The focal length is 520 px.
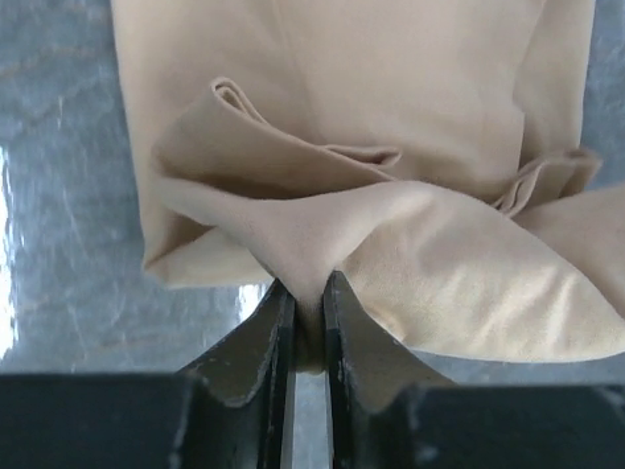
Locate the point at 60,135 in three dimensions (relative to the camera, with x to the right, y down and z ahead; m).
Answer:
(-0.111, -0.044, 0.227)

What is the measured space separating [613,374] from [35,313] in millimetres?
393

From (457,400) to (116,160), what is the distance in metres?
0.231

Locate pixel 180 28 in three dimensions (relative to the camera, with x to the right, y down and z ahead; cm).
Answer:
(-6.0, -9.4, 23.3)

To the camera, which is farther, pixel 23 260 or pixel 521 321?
pixel 23 260

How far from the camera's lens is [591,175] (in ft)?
1.017

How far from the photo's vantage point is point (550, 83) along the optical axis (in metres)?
0.299

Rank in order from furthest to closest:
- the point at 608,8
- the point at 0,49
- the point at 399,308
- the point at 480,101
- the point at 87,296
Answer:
the point at 608,8 → the point at 480,101 → the point at 87,296 → the point at 0,49 → the point at 399,308

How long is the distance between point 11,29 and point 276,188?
129mm

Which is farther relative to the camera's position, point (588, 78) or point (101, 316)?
point (588, 78)

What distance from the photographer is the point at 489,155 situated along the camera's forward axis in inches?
11.49

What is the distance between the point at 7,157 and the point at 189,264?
0.309 ft

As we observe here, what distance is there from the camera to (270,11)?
0.805 ft

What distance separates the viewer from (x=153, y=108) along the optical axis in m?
0.233

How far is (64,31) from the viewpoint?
0.220m

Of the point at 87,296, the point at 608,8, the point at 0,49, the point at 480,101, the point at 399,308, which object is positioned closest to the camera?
the point at 399,308

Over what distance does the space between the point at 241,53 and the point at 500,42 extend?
0.149m

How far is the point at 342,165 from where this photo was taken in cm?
21.3

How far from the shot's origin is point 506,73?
292 millimetres

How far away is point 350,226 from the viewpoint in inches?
5.92

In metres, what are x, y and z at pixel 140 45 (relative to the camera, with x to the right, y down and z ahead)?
(-0.077, -0.084, 0.228)

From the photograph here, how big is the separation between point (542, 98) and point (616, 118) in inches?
3.43

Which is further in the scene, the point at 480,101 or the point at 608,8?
the point at 608,8
